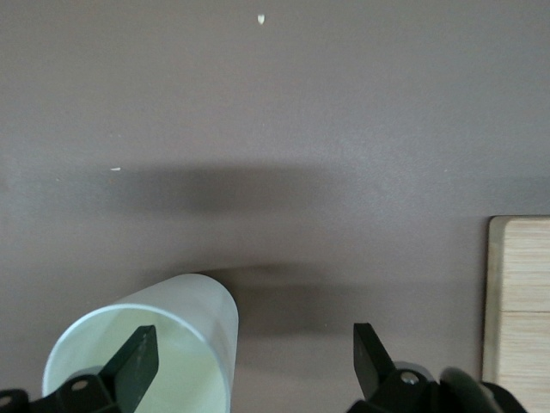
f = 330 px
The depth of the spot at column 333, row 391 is 21cm.
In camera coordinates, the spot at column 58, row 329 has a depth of 21cm.
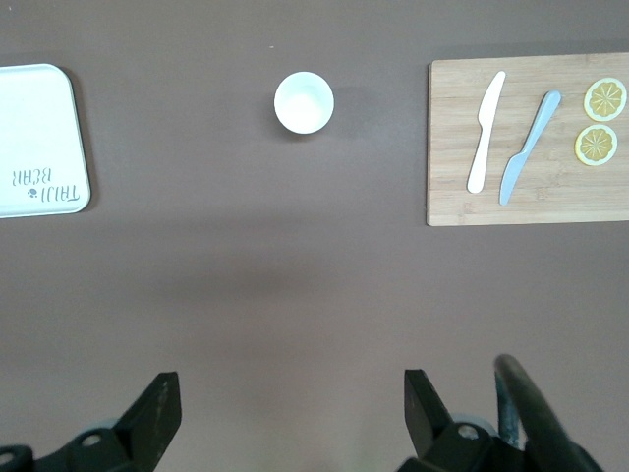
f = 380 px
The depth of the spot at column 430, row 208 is 57cm.
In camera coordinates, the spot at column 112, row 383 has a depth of 65cm.
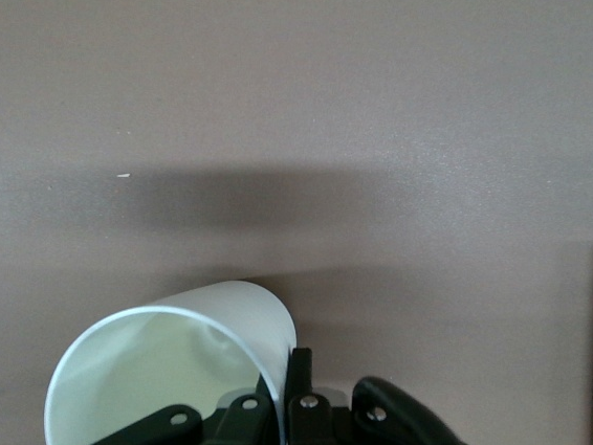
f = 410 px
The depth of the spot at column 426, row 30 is 18cm.
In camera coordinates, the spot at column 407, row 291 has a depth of 19cm.
